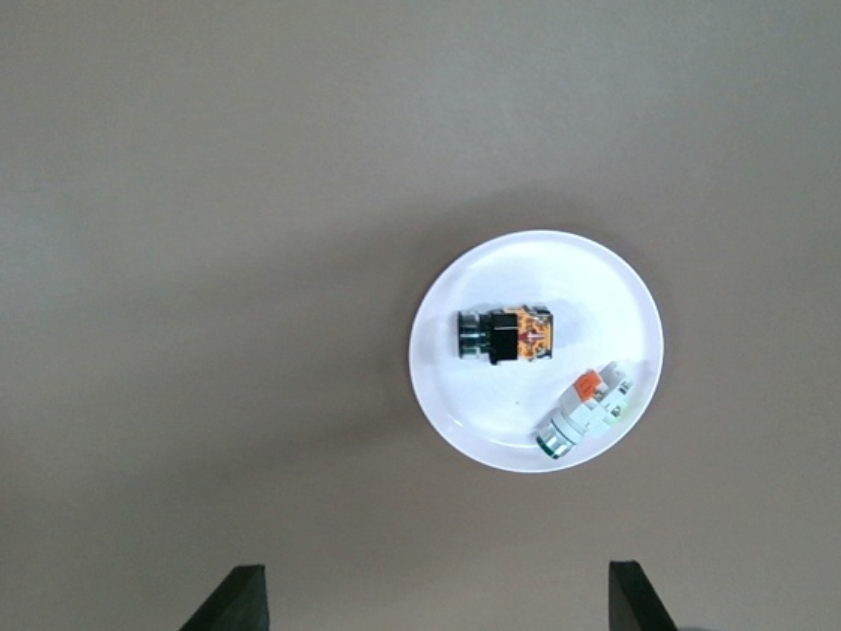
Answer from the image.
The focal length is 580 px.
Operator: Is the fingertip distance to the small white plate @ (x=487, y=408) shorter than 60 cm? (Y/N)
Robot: Y.
